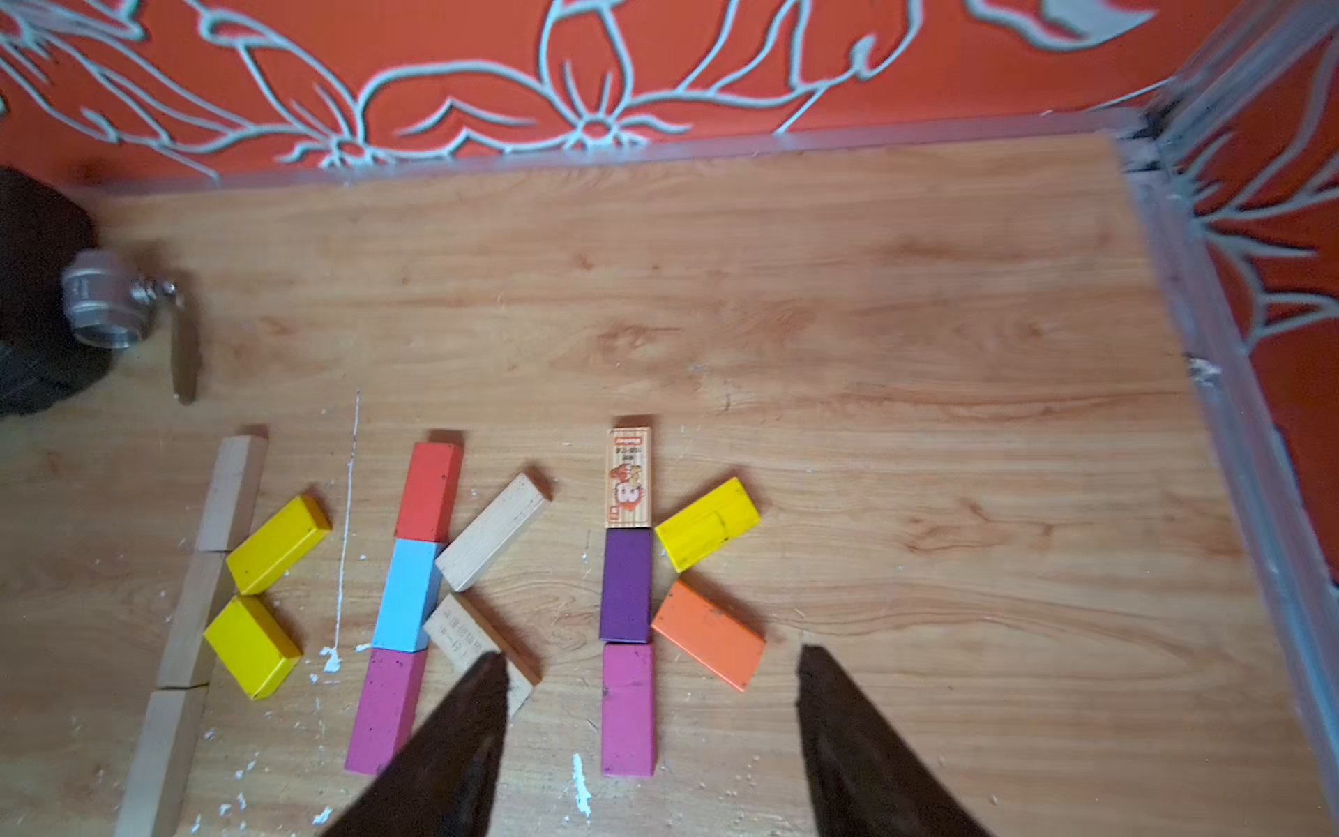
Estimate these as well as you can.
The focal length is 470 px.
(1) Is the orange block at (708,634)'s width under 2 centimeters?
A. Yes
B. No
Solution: B.
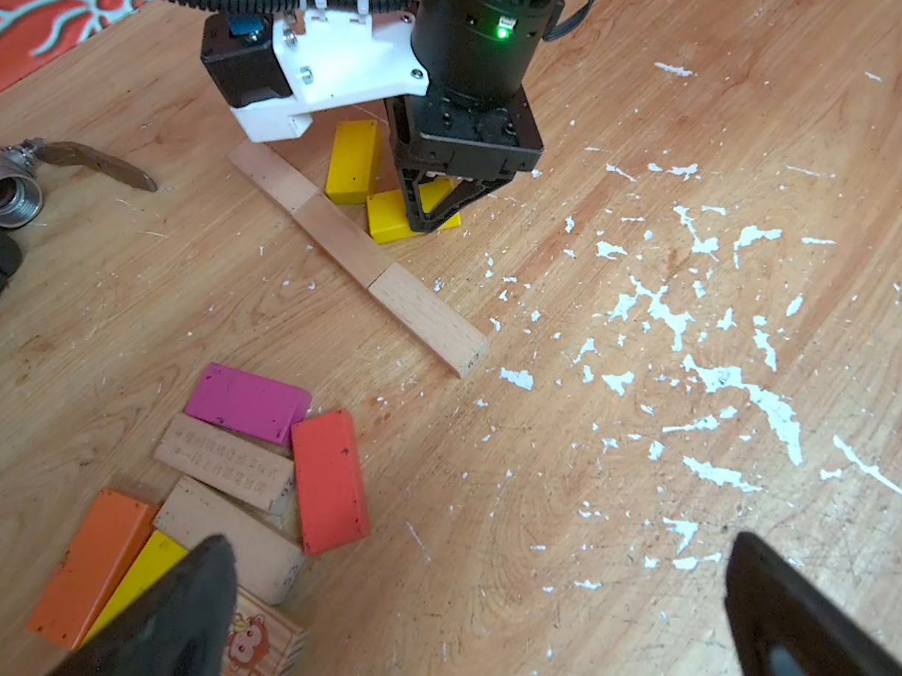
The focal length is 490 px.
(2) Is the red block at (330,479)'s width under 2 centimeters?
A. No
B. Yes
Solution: A.
